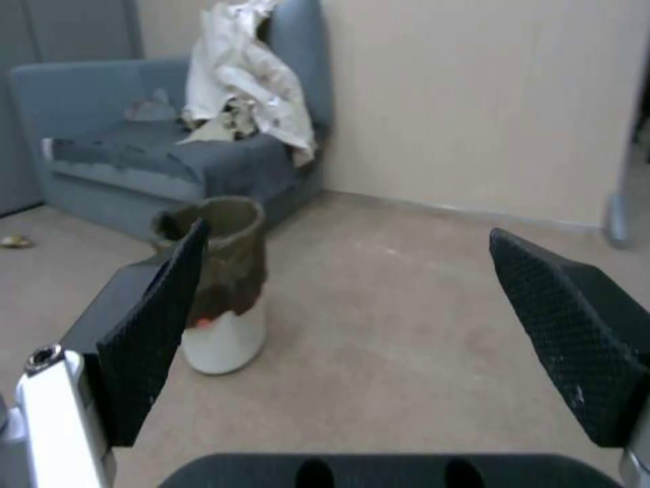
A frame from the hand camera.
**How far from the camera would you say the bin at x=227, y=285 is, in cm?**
Looks like 66.1 cm.

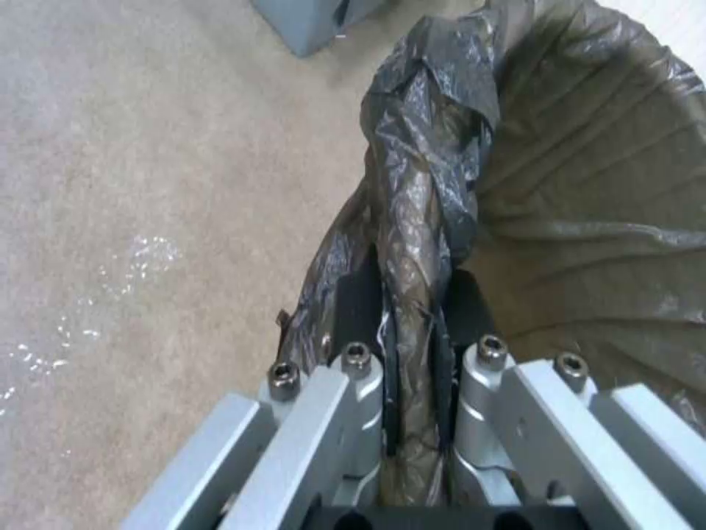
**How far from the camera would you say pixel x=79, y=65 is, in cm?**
Looks like 43.9 cm.

